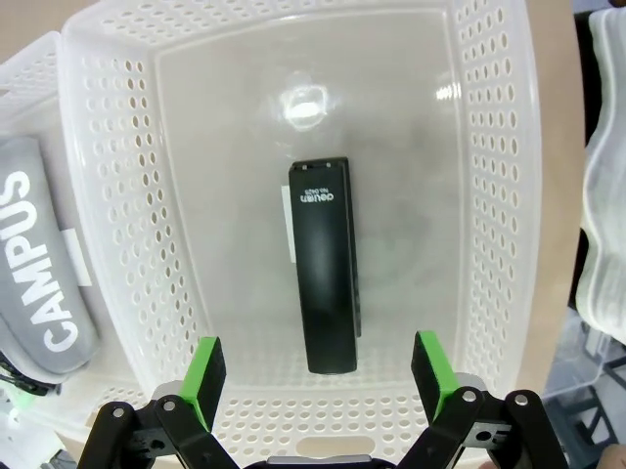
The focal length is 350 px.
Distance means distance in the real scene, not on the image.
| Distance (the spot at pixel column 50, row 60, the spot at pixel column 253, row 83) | 12.8 cm |
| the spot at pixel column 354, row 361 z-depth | 18.9 cm |
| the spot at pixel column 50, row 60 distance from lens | 14.7 cm |
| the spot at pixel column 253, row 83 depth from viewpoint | 19.2 cm |
